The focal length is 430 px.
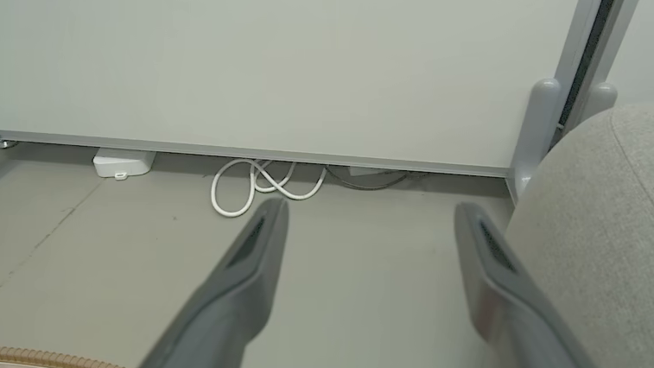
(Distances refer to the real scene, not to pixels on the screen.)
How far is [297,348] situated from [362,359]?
8.3 cm

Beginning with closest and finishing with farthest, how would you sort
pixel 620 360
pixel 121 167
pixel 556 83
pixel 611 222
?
pixel 620 360, pixel 611 222, pixel 556 83, pixel 121 167

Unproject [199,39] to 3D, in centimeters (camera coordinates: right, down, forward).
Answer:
(-18.4, -21.0, 63.7)

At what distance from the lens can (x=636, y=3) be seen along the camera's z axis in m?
0.49

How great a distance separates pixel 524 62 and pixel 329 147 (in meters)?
0.33

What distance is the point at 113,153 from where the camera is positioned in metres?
0.82

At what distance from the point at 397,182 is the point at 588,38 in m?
0.39

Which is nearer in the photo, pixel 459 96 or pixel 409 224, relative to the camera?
pixel 459 96

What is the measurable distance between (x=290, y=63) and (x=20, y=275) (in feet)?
1.64

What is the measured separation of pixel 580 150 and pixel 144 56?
617mm

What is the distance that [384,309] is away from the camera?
0.57 meters

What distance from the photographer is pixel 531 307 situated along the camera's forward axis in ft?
0.23

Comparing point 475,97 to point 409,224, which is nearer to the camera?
point 475,97

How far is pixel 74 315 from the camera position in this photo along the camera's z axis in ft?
1.93

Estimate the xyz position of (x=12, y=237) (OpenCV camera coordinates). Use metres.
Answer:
(-0.496, 0.085, 0.708)

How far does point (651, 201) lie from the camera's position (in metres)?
0.23

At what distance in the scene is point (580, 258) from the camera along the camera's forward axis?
0.852 feet

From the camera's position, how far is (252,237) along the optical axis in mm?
93

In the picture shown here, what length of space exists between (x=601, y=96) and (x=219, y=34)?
0.56m

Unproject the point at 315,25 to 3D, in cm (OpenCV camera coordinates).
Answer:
(-1.5, -21.9, 59.3)

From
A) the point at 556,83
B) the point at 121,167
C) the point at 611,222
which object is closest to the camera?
the point at 611,222

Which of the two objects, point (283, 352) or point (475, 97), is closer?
point (283, 352)

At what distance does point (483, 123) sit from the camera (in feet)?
2.11
